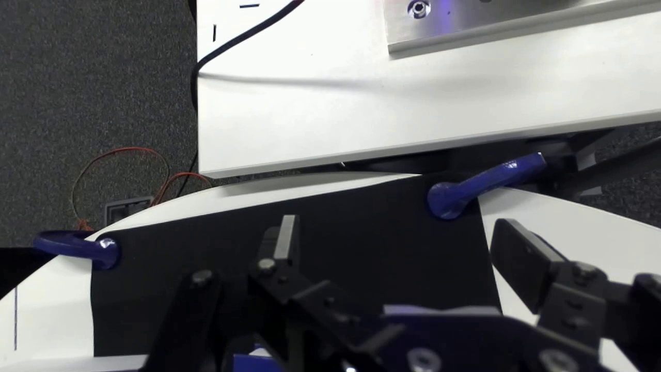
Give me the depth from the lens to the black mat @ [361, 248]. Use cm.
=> 29.5 cm
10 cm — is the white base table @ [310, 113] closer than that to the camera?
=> No
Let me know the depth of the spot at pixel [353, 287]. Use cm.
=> 29.2 cm
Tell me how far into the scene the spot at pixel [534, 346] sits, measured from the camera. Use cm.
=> 7.5 cm
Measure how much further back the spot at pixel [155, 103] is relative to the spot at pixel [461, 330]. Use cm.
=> 123.3 cm
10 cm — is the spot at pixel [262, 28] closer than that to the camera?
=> No
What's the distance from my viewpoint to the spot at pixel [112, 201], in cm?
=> 129.9 cm
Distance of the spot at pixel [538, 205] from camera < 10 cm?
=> No
